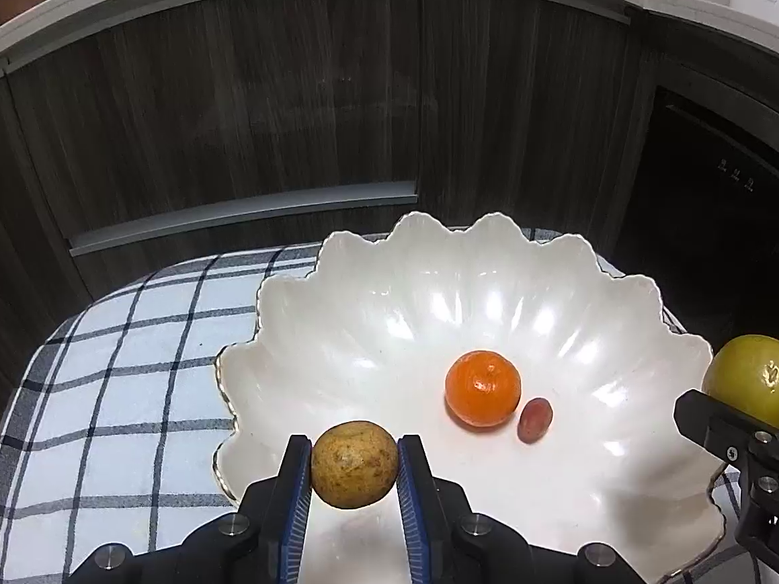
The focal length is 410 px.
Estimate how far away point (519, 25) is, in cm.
41.5
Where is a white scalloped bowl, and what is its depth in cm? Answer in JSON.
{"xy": [359, 316], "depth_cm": 28.1}
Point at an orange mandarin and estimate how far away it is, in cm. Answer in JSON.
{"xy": [483, 389], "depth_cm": 22.0}
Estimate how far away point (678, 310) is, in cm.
52.9
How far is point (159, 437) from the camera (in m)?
0.246
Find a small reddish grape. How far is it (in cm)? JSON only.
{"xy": [535, 421], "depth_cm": 22.2}
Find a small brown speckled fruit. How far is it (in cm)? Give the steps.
Pixel: (353, 464)
Opposite edges: (354, 421), (354, 509)
Size in the image = 509 - 421 = 88 px
Real size ≈ 2.5 cm
Distance = focal length * real size / size in the image = 410 * 2.5 / 88 = 11.6 cm
